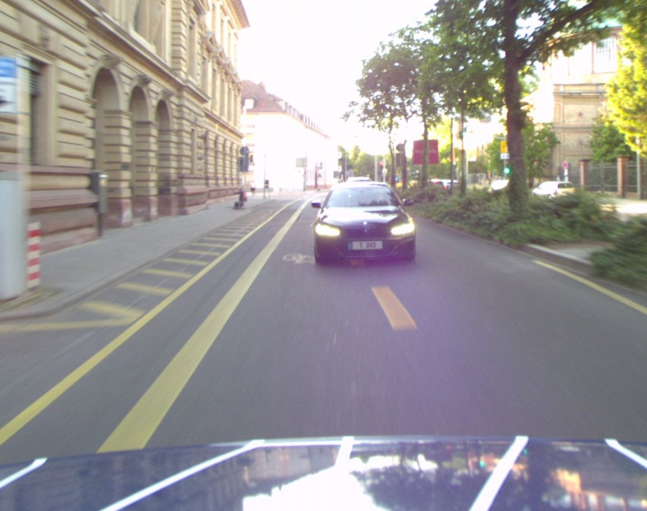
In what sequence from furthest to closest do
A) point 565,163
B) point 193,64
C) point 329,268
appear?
point 565,163, point 193,64, point 329,268

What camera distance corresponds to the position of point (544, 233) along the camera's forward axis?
11.0m

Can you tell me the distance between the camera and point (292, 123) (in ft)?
248

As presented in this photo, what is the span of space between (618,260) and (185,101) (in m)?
18.7

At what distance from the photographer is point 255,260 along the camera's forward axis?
11035mm

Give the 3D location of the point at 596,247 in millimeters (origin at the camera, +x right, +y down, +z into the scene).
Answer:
(5472, -183, 10042)

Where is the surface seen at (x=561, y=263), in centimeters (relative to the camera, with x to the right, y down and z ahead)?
(414, 11, 879)

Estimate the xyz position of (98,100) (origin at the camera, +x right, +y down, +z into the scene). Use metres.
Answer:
(-6.67, -4.66, 15.18)

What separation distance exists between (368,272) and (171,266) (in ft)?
13.7

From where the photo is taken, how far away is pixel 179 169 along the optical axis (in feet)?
72.6

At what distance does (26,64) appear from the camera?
33.5 feet

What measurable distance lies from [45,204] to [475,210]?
10.7 m

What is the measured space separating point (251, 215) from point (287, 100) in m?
53.0

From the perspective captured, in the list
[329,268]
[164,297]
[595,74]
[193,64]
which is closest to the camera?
[164,297]

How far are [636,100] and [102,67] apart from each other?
27471 mm

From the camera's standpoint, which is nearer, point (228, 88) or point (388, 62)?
point (388, 62)

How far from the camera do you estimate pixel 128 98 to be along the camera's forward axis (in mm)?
15821

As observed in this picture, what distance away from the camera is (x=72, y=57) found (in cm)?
1162

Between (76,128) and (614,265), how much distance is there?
11.5 metres

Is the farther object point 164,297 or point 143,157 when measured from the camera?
point 143,157

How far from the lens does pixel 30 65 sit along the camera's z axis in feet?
33.7

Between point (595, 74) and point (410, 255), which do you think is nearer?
point (410, 255)

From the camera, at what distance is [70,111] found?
11.6 meters
